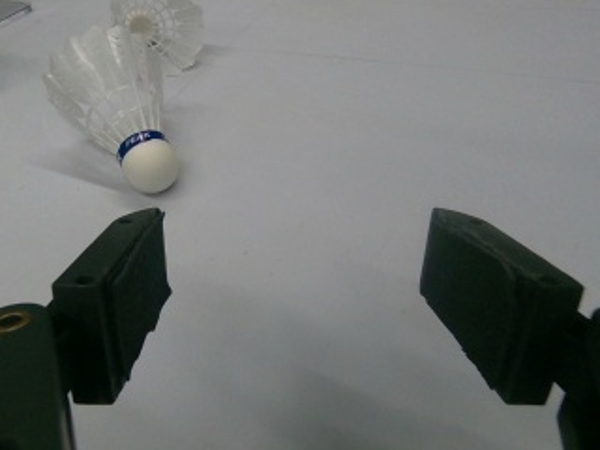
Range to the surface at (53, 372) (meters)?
Measured from the camera, the surface at (53, 372) is 0.052 m away.
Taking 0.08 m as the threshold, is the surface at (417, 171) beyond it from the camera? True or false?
true
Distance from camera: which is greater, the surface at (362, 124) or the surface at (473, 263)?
Checking the surface at (362, 124) against the surface at (473, 263), the farther from the camera turns out to be the surface at (362, 124).
